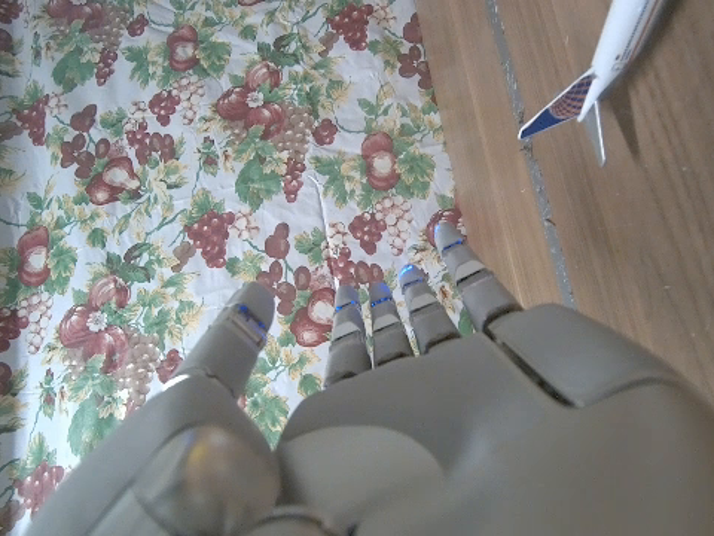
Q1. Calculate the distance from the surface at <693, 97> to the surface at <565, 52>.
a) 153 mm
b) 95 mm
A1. b

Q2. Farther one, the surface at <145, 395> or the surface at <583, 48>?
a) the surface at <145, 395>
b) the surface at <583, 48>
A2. a

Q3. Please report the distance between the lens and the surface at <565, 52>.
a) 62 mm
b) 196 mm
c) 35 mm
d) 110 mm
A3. b

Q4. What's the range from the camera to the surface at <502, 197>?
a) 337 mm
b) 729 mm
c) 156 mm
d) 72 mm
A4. a

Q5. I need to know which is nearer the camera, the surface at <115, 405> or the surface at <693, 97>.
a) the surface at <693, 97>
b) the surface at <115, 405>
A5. a

